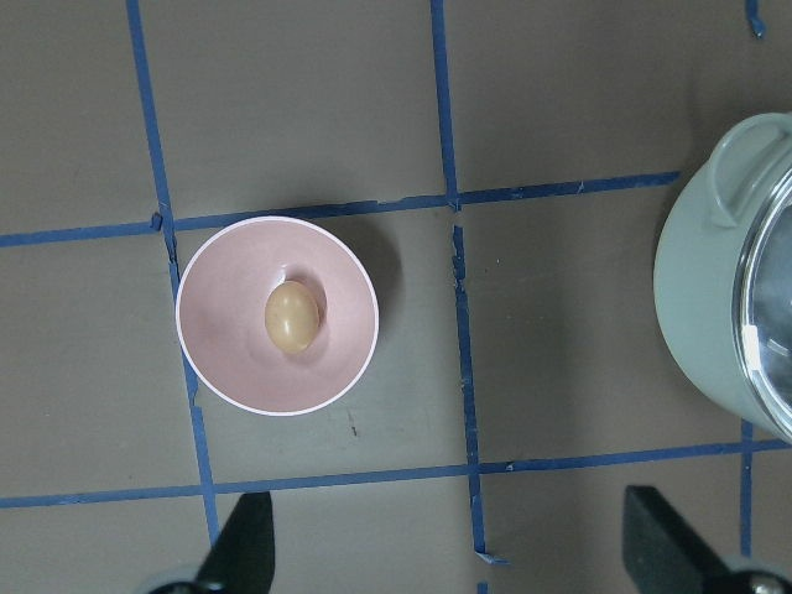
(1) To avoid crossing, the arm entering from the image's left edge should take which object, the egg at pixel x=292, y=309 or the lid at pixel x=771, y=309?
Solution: The egg
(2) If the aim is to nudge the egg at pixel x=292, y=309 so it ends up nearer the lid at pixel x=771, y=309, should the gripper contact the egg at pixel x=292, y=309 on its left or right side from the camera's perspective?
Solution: Left
